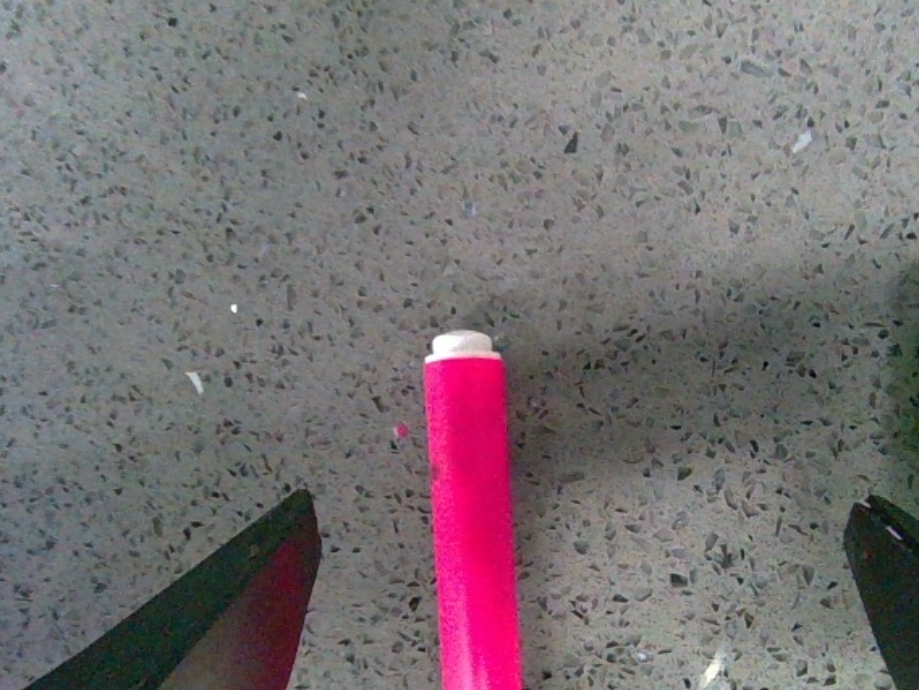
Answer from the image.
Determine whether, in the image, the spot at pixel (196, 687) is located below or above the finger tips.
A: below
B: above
A: below

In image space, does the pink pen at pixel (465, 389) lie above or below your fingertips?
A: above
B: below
A: above

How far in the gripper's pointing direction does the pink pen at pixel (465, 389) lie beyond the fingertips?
2.6 cm

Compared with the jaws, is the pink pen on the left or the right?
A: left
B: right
A: left

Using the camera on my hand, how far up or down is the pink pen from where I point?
up 0.7 cm

